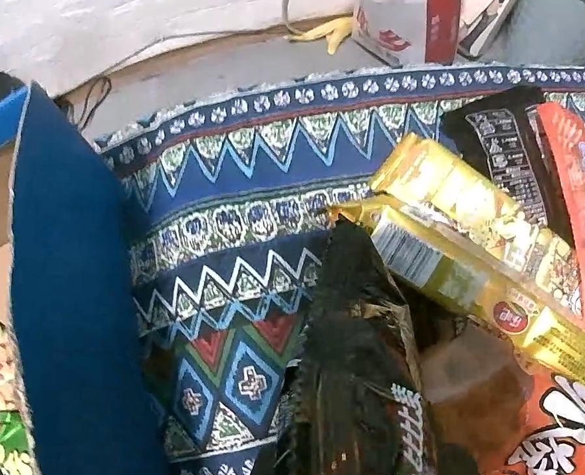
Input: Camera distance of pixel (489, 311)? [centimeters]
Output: About 16.7 centimeters.
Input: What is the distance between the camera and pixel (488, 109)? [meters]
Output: About 0.221 meters.
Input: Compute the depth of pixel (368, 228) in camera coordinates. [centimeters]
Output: About 18.6 centimeters.
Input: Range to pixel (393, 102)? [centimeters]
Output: About 25.0 centimeters.
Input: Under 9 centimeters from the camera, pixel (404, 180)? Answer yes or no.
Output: No.
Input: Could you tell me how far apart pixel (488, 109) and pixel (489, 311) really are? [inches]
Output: About 5.2 inches.
